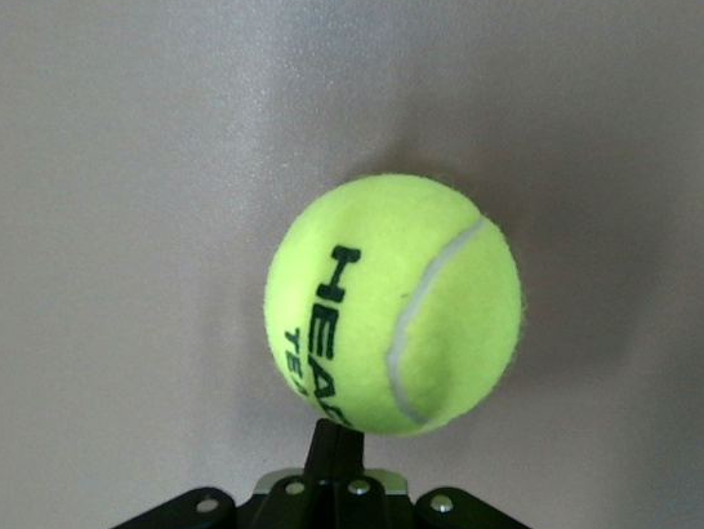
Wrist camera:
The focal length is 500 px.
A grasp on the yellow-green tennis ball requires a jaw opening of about 63mm.
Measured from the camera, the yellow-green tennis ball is 109mm away.
